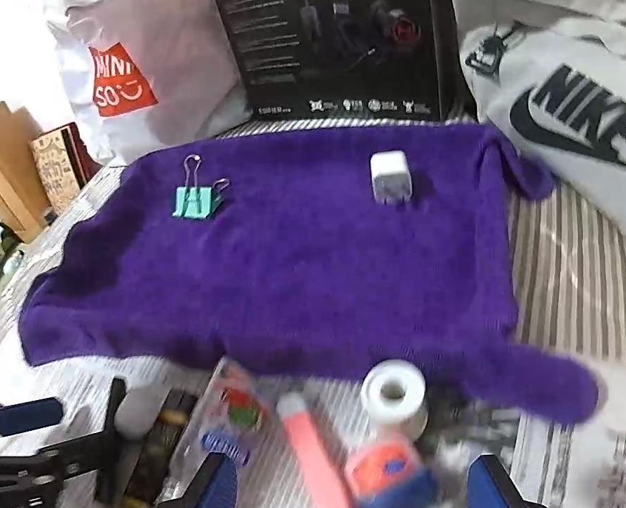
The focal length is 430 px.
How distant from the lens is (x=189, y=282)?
0.306 meters

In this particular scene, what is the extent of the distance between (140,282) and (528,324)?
0.920ft

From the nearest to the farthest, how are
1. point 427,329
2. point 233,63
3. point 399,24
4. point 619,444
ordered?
point 619,444 < point 427,329 < point 399,24 < point 233,63

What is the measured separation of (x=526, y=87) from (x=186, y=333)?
0.948 ft

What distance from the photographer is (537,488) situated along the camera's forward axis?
15.3 centimetres

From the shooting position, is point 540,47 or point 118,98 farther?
point 118,98

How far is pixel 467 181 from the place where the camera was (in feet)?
0.971

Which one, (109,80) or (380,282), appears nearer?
(380,282)

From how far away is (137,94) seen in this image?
40.6cm

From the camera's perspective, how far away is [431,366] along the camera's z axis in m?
0.183

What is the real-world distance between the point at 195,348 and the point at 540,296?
0.674 feet

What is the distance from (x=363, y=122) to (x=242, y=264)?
0.215m

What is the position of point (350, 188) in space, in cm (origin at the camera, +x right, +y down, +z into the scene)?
(2.8, -5.3, 33.8)

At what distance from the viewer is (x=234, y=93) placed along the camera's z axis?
18.44 inches

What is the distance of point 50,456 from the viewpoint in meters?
0.158

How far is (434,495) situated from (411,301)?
0.114m

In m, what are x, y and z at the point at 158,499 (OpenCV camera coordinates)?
(-0.086, 0.124, 0.190)

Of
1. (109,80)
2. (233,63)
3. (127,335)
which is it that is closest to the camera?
(127,335)

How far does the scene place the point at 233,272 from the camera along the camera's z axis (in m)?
0.300

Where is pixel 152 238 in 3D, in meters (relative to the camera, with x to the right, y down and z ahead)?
(-0.141, -0.018, 0.364)

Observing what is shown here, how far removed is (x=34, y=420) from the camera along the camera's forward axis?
0.726 ft

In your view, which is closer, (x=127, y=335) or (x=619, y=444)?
(x=619, y=444)

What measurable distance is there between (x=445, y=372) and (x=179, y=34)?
401 millimetres
